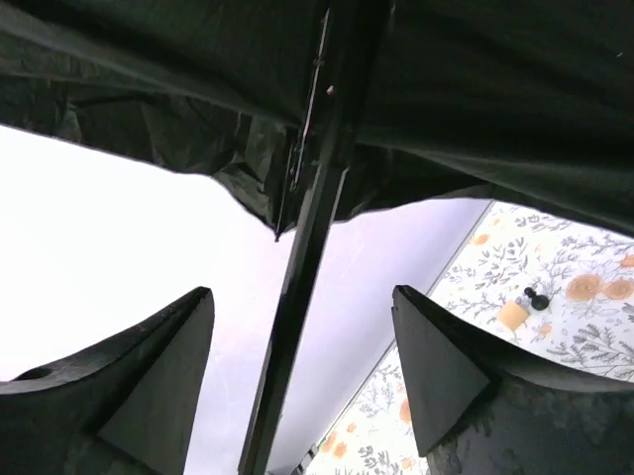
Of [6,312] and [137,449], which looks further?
[6,312]

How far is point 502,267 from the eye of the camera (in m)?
0.64

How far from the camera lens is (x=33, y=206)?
0.60 meters

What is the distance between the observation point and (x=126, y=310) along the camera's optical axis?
652 millimetres

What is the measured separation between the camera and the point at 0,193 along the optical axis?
1.916ft

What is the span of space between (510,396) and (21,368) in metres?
0.73

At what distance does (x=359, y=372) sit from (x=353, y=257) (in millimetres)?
203

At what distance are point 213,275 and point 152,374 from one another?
619 millimetres

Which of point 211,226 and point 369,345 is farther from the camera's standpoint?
point 369,345

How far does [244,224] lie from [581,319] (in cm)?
48.6

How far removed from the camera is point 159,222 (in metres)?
0.66

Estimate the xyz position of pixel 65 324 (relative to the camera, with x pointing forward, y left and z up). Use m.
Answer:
(0.625, 0.376, -0.130)

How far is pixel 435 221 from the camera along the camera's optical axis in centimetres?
82.9

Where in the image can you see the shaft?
(306, 247)

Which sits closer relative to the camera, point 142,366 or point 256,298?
point 142,366

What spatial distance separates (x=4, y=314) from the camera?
0.60m

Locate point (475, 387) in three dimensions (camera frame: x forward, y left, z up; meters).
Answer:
(0.077, -0.028, -0.027)

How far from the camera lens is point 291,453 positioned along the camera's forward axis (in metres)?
0.76
